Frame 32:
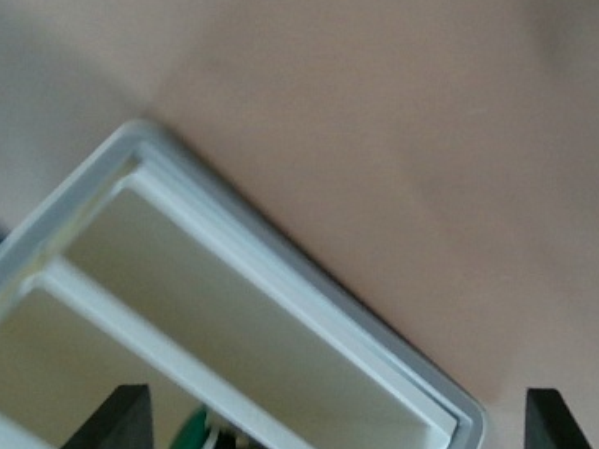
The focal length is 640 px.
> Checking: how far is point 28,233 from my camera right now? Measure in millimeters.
303 mm.
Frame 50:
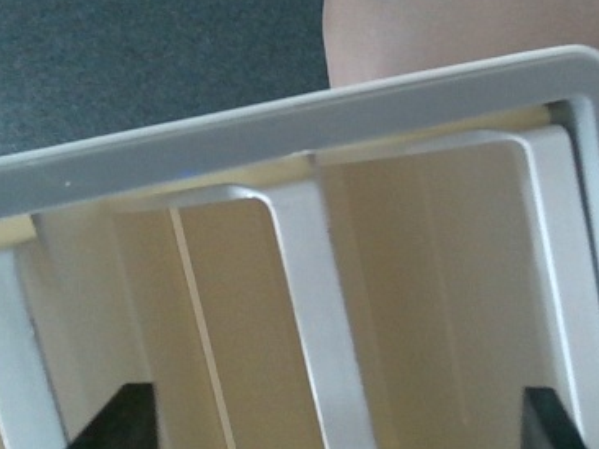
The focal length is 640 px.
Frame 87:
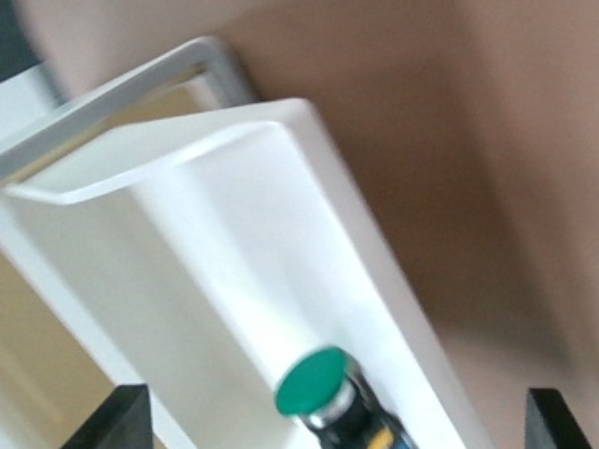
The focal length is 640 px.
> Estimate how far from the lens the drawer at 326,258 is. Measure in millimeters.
289 mm.
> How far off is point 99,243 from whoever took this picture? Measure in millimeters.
371 mm.
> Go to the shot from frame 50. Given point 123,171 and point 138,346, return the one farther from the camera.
Point 138,346.
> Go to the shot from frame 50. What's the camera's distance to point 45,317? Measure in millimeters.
149 mm.
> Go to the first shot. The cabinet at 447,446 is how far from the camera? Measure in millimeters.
392 mm.
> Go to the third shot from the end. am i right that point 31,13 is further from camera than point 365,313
No.
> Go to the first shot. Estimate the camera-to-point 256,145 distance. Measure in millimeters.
309 mm.
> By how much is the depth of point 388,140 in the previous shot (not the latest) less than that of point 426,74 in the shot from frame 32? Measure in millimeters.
67 mm.
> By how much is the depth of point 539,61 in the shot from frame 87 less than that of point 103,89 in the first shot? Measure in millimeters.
141 mm.
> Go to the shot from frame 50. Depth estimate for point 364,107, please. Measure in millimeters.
138 mm.
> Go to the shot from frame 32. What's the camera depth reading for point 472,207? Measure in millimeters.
252 mm.
